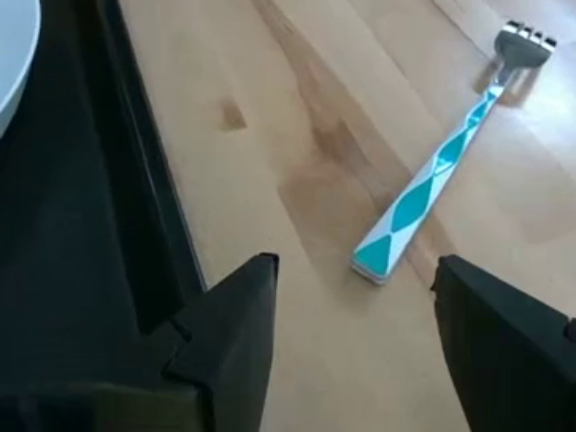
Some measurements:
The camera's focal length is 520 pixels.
Prompt: closer to camera: point (2, 210) or point (487, 426)? Tell me briefly.
Response: Point (487, 426), I think.

Prompt: Find the distance between point (548, 229) and point (2, 210). Give it in centimetres. Answer in a sentence.
Response: I'd say 21.3 centimetres.

Prompt: Depth to point (548, 229), please. Give it in centimetres. Answer in a sentence.
Response: That's 20.9 centimetres.

Prompt: How far back from the lens is point (351, 216), in centimetres? Tell me briefly.
Response: 20.5 centimetres, roughly.

Prompt: Tell me the depth offset from point (457, 426) to point (45, 191). Give it in centimetres. Tell me briefly.
Response: Roughly 3.9 centimetres farther from the camera.

